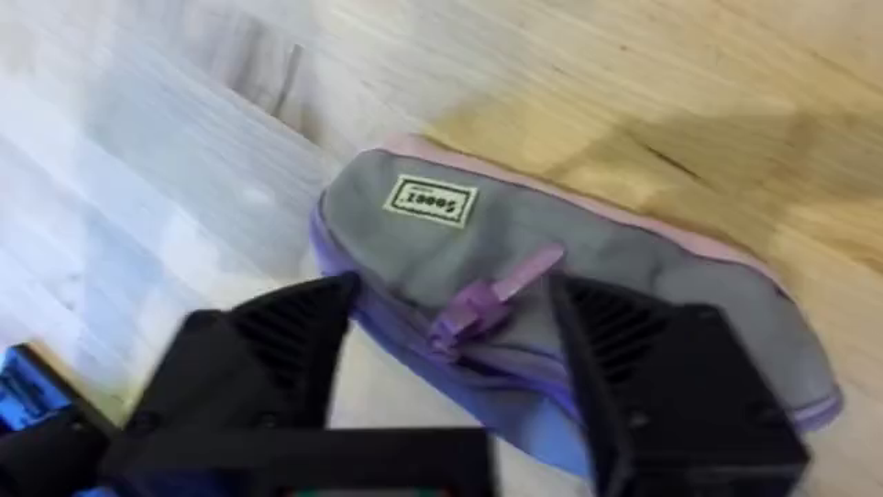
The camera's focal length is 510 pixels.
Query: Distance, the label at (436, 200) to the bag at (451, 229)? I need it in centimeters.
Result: 1.7 cm
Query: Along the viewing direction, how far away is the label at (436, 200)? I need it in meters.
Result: 0.224 m
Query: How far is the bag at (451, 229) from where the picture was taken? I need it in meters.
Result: 0.216 m
